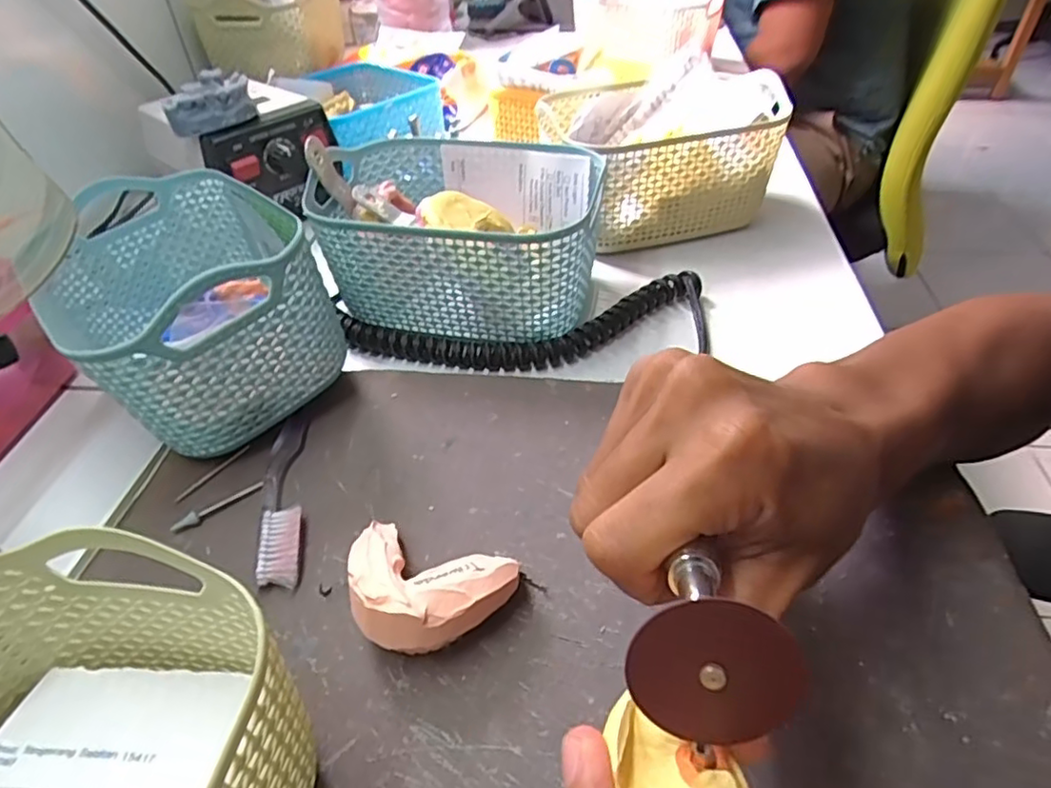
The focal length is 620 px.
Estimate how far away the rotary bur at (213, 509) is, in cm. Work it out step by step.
Edges: (169, 531), (264, 483)
Real span ≈ 5.0 cm
Span in the image = √((264 - 169)² + (531 - 483)²) = 106 px
Distance = focal length · real span / span in the image = 620 · 5.0 / 106 = 29.2 cm
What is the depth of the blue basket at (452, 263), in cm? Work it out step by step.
Edges: (302, 208), (599, 227)
Real span ≈ 18.8 cm
Span in the image = √((599 - 302)² + (227 - 208)²) = 298 px
Distance = focal length · real span / span in the image = 620 · 18.8 / 298 = 39.1 cm
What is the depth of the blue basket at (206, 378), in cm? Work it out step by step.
Edges: (74, 198), (310, 401)
Real span ≈ 17.0 cm
Span in the image = √((310 - 74)² + (401 - 198)²) = 311 px
Distance = focal length · real span / span in the image = 620 · 17.0 / 311 = 33.9 cm
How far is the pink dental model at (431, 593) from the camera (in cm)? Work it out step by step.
Edges: (347, 583), (519, 583)
Real span ≈ 6.7 cm
Span in the image = 519 - 347 = 172 px
Distance = focal length · real span / span in the image = 620 · 6.7 / 172 = 24.2 cm
